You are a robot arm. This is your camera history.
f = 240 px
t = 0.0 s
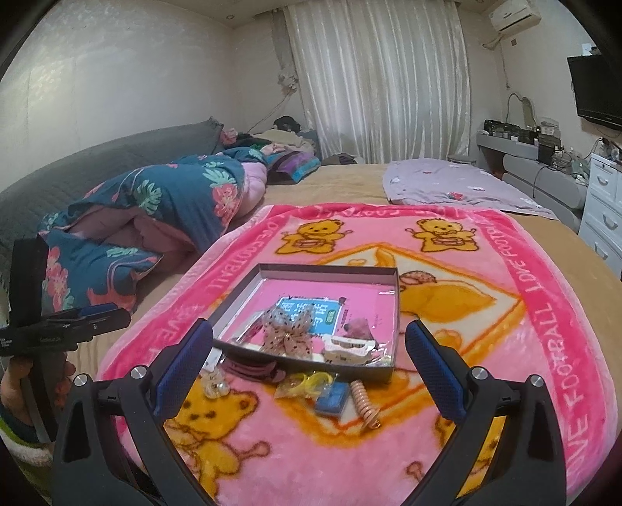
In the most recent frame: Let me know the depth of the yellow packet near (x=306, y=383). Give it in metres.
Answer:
0.269m
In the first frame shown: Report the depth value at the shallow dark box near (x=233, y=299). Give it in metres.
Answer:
0.447m
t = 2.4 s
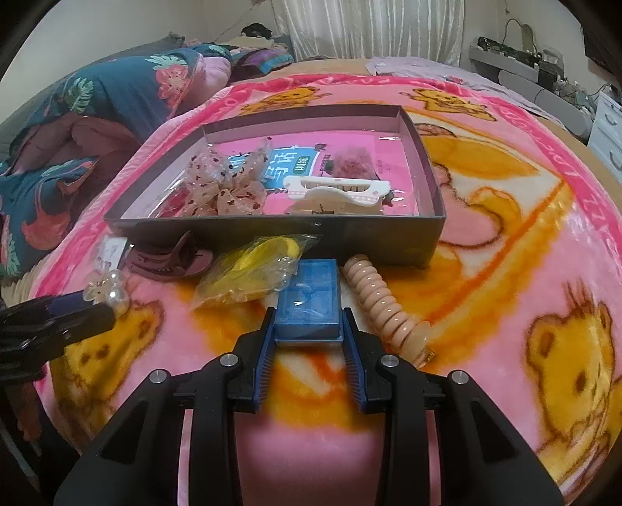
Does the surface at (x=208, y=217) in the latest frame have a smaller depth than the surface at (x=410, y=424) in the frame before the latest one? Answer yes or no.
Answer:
yes
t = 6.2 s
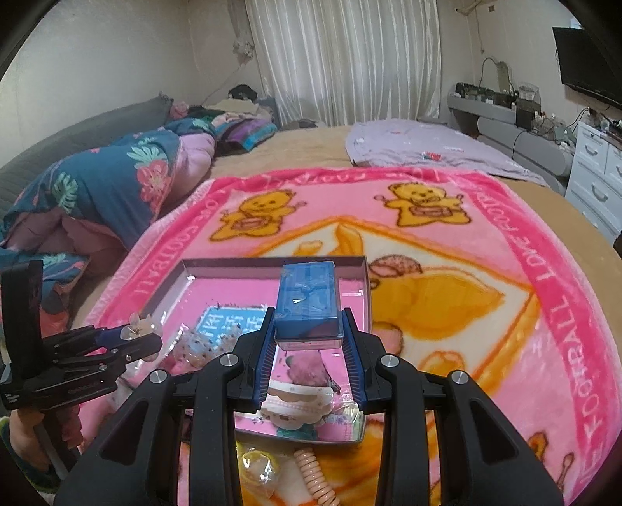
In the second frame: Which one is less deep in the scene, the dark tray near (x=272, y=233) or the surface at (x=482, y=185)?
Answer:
the dark tray near (x=272, y=233)
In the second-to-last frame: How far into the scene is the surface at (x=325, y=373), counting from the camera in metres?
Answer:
0.104m
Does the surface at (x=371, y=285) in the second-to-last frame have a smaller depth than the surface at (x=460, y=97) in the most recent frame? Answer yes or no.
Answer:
yes
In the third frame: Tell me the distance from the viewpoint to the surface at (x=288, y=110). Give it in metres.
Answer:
2.315m
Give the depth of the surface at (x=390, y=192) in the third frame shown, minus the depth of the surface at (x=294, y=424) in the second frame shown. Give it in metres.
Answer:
0.436m
